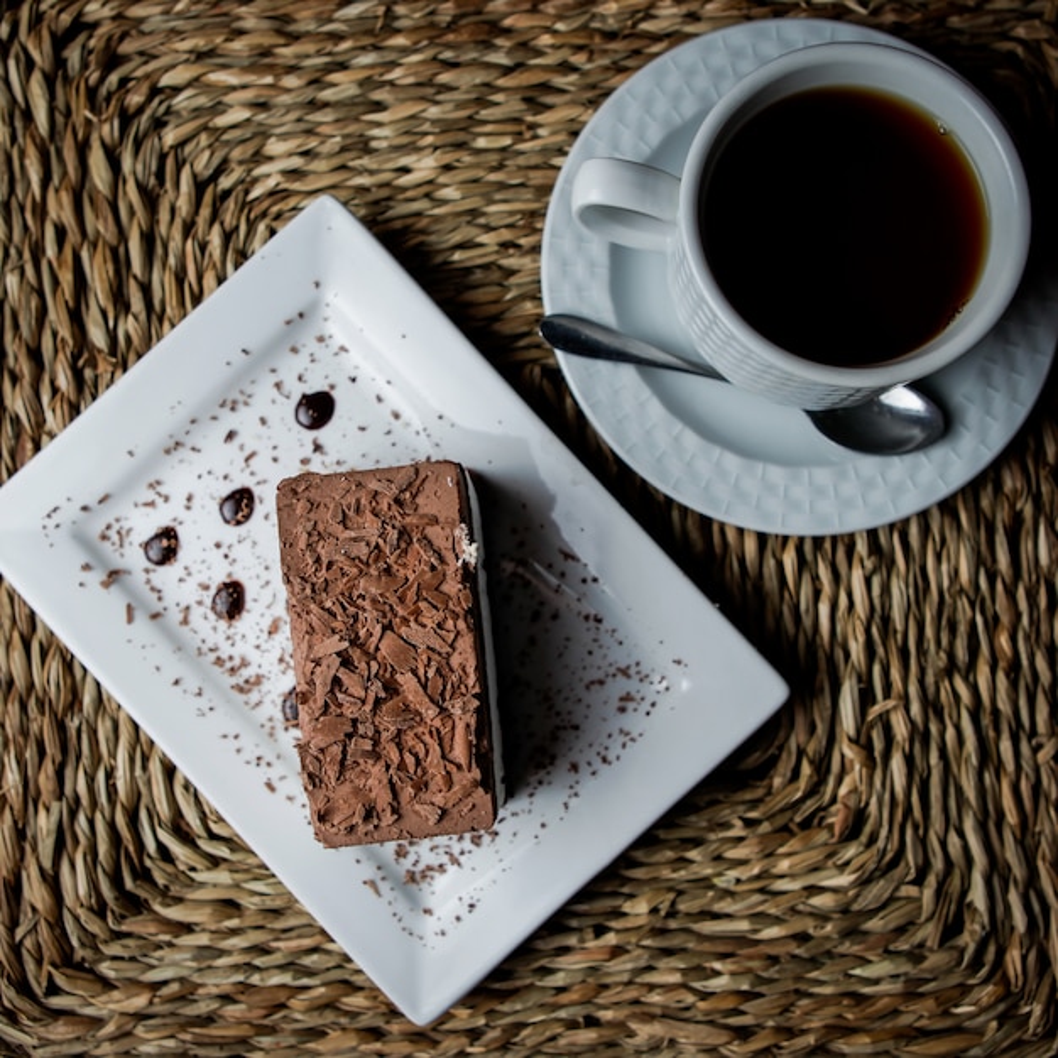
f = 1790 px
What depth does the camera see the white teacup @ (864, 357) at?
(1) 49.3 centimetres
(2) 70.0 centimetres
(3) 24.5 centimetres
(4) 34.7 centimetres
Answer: 1
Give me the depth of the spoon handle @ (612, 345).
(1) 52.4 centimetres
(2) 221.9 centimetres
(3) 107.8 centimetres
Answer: 1
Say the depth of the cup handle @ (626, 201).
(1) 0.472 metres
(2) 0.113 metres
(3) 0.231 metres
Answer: 1
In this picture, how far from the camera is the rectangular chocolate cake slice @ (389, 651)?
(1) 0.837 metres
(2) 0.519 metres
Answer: 2
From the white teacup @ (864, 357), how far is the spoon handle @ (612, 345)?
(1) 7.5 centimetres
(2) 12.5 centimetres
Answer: 1
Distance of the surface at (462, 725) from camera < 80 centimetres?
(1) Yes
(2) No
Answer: 1
